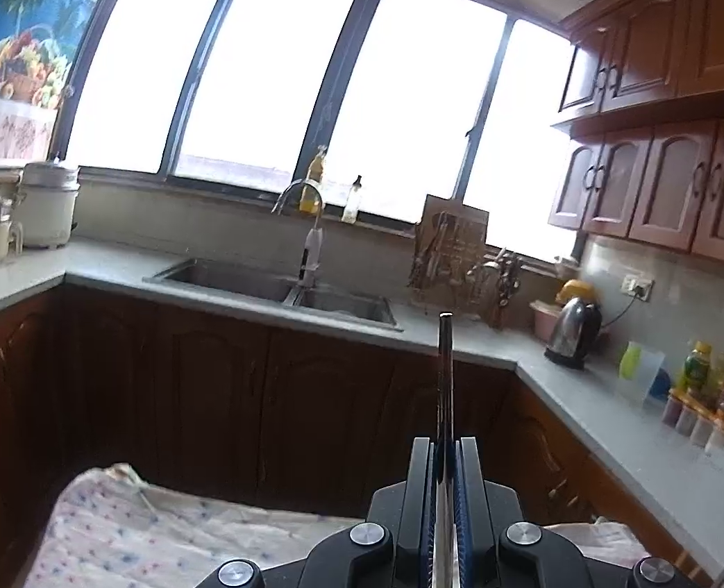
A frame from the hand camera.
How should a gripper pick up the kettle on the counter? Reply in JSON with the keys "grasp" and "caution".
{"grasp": "hold it by the handle and keep it upright", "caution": "it may hold hot water, so move slowly and avoid the metal body"}

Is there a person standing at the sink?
No, nobody is there.

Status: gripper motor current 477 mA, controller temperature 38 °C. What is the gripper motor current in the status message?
477 mA

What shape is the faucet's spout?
The spout is curved in an arch.

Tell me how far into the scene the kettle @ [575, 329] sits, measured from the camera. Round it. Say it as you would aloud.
one hundred twenty-nine centimetres

